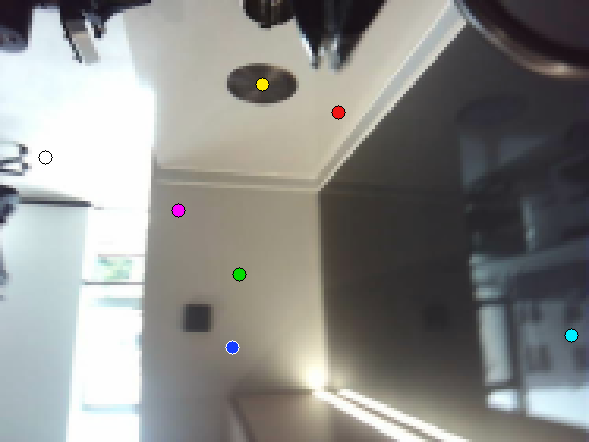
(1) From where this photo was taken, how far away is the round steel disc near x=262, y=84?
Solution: 1.00 m
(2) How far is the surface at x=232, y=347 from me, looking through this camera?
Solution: 1.39 m
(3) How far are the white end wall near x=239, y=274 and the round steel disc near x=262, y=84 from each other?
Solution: 0.70 m
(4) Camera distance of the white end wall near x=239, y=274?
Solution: 1.46 m
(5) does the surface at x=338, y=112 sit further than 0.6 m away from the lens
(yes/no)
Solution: yes
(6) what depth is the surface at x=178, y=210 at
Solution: 1.47 m
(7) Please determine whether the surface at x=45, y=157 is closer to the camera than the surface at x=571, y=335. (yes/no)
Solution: no
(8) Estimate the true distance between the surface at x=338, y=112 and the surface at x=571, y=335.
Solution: 0.80 m
